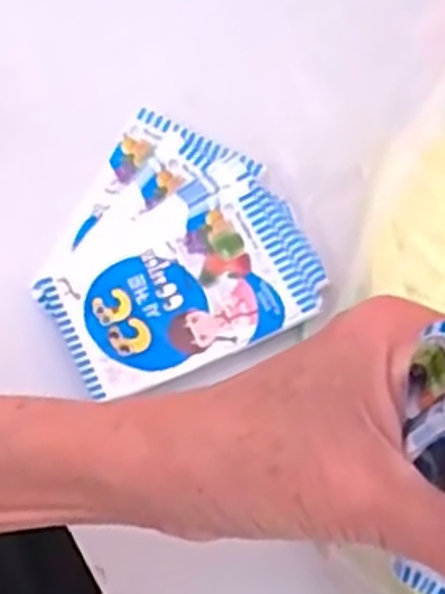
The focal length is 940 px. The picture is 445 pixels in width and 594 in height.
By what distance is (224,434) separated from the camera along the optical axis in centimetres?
25.7

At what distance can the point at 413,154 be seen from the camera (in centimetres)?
41.5

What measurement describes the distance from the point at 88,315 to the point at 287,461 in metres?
0.180

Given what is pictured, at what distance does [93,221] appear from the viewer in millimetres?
438

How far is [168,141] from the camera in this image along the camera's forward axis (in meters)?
0.450

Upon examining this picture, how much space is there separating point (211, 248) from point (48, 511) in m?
0.177

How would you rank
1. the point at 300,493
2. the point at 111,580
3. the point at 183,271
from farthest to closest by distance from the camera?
the point at 183,271 → the point at 111,580 → the point at 300,493

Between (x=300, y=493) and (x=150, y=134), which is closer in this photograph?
(x=300, y=493)

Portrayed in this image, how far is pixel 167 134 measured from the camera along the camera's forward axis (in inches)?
17.75

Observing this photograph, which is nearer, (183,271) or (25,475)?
(25,475)

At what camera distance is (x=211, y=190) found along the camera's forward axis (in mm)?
441

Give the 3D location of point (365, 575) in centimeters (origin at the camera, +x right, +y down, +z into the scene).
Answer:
(5.4, 10.5, 35.7)

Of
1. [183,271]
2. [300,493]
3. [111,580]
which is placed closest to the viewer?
[300,493]

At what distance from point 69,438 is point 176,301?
0.158 meters

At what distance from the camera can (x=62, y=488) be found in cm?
27.6

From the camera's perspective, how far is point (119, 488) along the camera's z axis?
10.54 inches

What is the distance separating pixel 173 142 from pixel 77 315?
0.320 ft

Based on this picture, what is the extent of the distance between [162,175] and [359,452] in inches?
8.84

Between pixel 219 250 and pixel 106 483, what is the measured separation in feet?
0.593

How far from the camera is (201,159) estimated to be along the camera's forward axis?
0.447 m

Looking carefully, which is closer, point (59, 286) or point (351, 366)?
point (351, 366)

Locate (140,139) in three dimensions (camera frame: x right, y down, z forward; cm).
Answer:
(-3.9, -7.4, 45.0)

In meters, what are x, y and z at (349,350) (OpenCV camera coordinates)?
(0.035, 0.015, 0.266)
